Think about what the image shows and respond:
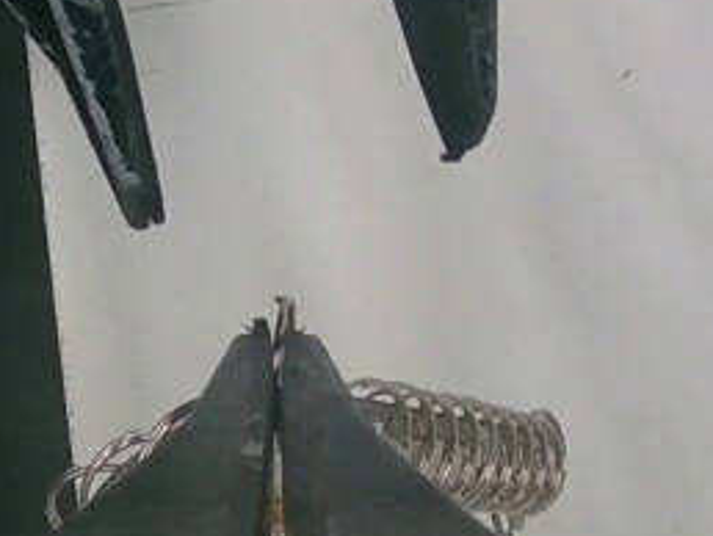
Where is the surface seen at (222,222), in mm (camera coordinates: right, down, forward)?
(-56, -19, 449)

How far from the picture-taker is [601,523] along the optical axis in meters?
0.395

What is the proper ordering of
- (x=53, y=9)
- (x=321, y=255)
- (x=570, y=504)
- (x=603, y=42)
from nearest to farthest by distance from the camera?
(x=53, y=9), (x=570, y=504), (x=321, y=255), (x=603, y=42)

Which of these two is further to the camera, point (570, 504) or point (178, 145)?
point (178, 145)

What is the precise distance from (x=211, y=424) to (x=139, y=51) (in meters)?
0.411

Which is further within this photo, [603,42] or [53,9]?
[603,42]

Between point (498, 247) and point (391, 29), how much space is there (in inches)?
5.02

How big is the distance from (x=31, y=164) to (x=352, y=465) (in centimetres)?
38.9

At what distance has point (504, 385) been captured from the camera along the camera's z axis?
1.378 feet

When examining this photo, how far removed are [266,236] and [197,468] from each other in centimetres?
35.1

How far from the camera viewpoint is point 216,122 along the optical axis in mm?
476

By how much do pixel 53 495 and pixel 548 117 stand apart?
268 millimetres

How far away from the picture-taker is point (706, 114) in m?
0.497

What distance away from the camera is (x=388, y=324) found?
1.411 ft

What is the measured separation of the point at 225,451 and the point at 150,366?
31.8cm

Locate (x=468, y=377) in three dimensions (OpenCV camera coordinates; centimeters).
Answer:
(4.3, 4.2, 42.0)

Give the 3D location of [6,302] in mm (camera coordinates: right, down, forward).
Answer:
(-140, 14, 422)

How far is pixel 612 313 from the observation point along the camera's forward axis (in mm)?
440

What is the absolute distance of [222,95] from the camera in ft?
1.587

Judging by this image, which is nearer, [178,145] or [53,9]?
[53,9]

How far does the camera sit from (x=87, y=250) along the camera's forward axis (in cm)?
43.7

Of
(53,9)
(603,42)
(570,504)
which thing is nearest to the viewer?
(53,9)

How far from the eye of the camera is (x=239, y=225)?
0.449 metres
